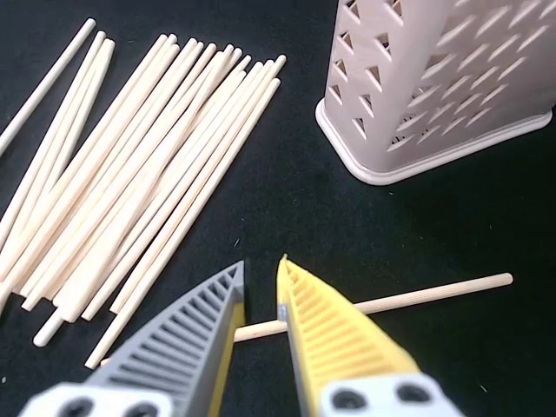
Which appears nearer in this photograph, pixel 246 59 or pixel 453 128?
pixel 453 128

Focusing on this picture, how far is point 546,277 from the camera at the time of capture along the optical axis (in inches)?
7.66

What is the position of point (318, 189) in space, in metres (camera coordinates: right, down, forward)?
(0.027, -0.007, 0.218)

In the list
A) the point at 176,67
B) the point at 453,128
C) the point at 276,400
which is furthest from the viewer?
the point at 176,67

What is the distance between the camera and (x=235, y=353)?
0.573 feet

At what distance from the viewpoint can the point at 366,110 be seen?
0.190 meters

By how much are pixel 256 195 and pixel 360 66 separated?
8.3 centimetres

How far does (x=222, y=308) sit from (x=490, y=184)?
0.601 ft

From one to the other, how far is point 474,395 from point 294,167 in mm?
138

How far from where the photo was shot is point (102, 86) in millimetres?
256

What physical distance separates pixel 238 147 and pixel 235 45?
0.092m

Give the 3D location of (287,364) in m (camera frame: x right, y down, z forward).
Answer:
(0.008, 0.070, 0.173)

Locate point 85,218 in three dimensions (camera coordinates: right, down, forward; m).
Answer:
(-0.093, 0.008, 0.202)

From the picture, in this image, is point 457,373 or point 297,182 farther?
point 297,182

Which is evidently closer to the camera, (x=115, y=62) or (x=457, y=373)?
(x=457, y=373)

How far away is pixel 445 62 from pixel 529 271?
11.5 cm

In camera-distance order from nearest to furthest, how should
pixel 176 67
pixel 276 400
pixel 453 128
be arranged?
pixel 276 400, pixel 453 128, pixel 176 67

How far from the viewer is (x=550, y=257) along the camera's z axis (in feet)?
0.655

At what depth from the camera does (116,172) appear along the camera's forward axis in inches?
8.56

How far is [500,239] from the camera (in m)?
0.204

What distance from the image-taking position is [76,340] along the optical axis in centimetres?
17.7

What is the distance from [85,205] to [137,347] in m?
0.138

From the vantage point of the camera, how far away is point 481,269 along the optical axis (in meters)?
0.196
